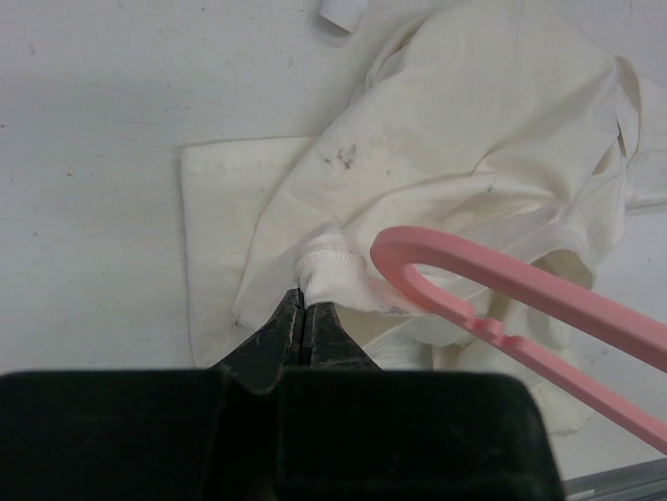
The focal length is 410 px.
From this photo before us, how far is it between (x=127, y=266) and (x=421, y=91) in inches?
8.82

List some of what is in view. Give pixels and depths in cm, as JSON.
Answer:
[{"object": "t-shirt", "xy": [337, 280], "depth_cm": 13.7}]

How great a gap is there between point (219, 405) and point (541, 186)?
1.009ft

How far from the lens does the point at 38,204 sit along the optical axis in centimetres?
25.7

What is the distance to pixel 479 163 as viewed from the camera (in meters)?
0.30

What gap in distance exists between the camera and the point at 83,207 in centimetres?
26.4

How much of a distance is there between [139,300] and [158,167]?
90 millimetres

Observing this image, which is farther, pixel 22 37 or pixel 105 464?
pixel 22 37

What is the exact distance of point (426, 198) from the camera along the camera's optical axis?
0.930 feet

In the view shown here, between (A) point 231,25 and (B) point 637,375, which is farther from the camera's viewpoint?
(B) point 637,375

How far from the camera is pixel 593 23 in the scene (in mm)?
379

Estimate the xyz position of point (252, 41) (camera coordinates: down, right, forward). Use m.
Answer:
(-0.155, -0.053, 0.296)

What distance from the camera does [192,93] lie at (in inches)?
11.18

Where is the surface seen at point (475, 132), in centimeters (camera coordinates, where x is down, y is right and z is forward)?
(-8.7, 10.7, 29.0)

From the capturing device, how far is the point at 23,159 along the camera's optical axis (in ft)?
0.84

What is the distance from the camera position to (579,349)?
0.36m

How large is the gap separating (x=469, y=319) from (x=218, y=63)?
0.24 meters

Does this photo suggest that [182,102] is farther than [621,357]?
No
